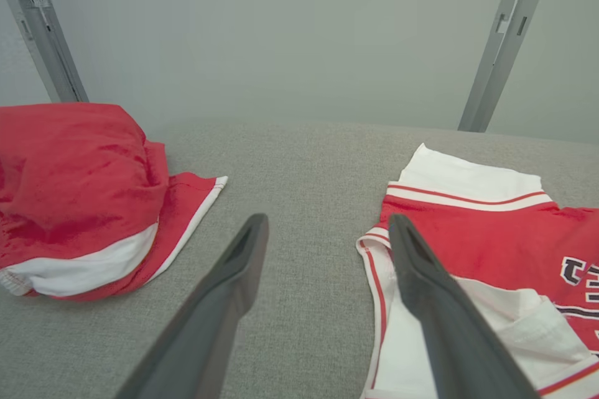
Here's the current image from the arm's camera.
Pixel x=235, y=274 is six inches above the work surface.
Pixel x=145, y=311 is zero inches above the work surface.
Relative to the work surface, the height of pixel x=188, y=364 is six inches.
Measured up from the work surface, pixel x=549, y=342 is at one inch.
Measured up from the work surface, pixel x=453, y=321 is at six inches.
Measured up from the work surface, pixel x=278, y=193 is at zero inches.
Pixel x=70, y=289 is one inch above the work surface.
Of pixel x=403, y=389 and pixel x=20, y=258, pixel x=20, y=258 is higher.
